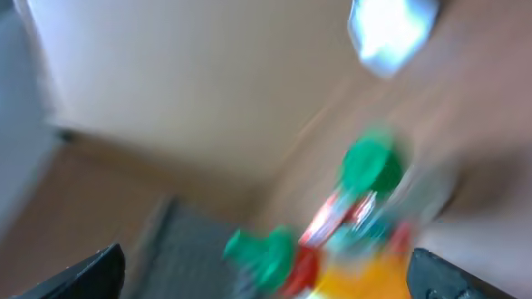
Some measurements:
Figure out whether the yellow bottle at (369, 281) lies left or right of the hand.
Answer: Right
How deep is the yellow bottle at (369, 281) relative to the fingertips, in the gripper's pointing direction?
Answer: 80 millimetres
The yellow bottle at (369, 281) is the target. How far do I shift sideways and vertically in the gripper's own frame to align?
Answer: 73 millimetres to the right / 98 millimetres down
